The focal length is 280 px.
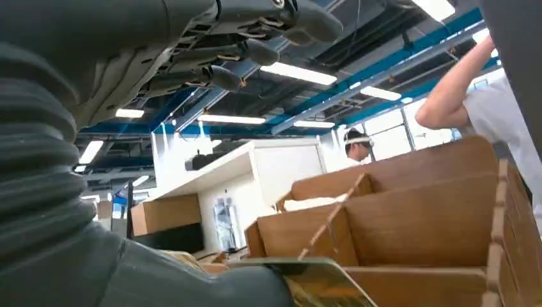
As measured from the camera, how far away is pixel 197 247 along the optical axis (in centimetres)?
111.6

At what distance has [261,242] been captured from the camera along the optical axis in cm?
30.1

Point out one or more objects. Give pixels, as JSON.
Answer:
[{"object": "box", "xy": [415, 217]}, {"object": "gold card", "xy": [326, 284]}]
